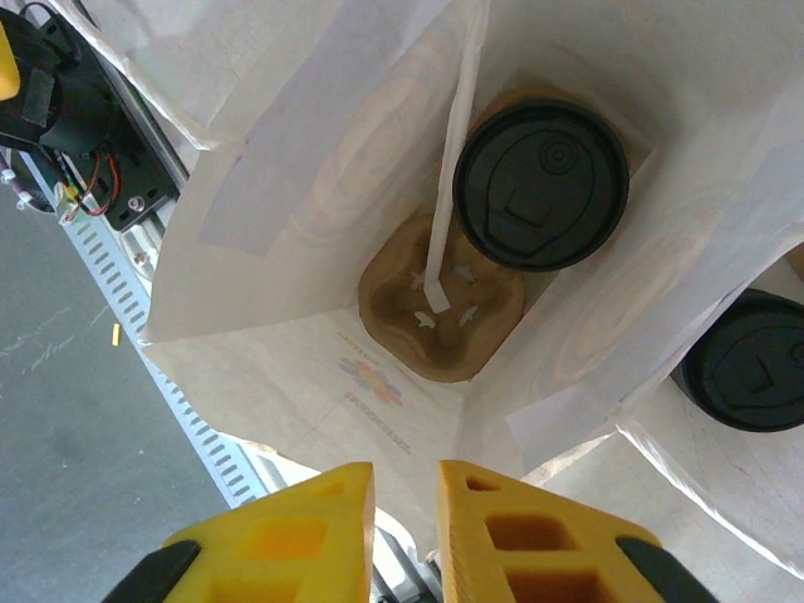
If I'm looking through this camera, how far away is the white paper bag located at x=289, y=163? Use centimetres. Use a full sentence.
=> The estimated depth of the white paper bag located at x=289, y=163 from the camera is 18.3 centimetres.
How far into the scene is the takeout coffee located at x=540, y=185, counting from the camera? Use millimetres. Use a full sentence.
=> In camera coordinates, the takeout coffee located at x=540, y=185 has a depth of 244 millimetres.
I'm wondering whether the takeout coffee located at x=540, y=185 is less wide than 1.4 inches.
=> no
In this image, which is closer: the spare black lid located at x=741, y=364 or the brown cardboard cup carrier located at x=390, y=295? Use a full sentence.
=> When the spare black lid located at x=741, y=364 and the brown cardboard cup carrier located at x=390, y=295 are compared by distance to the camera, the closer is the spare black lid.
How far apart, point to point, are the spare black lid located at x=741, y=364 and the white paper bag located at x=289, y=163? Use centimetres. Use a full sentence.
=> The real-world distance between the spare black lid located at x=741, y=364 and the white paper bag located at x=289, y=163 is approximately 29.5 centimetres.
